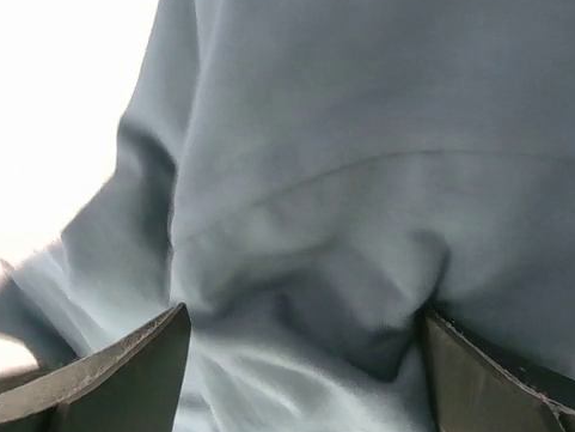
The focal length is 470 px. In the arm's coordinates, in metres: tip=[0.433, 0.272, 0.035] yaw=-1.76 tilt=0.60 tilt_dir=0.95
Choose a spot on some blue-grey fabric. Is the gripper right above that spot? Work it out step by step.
Blue-grey fabric: pixel (356, 144)
Spot straight below the gripper: (302, 317)
Offset right in the picture ≈ 0.011 m
Offset up in the picture ≈ 0.058 m
Picture right, in the arm's axes = (cos(yaw), sin(yaw)) = (cos(-1.76), sin(-1.76)) = (-0.188, -0.982)
Picture up, in the arm's axes = (-sin(yaw), cos(yaw)) = (0.982, -0.188)
Move = offset right × picture right + offset up × picture up = 0.011 × (-0.188, -0.982) + 0.058 × (0.982, -0.188) = (0.055, -0.022) m
Goal = tip + move = (0.433, 0.272) + (0.055, -0.022) = (0.488, 0.250) m
Distance to move = √(0.055² + (-0.022)²) = 0.059 m
Lined up (within 0.02 m)? 0.059 ≥ 0.02, so no
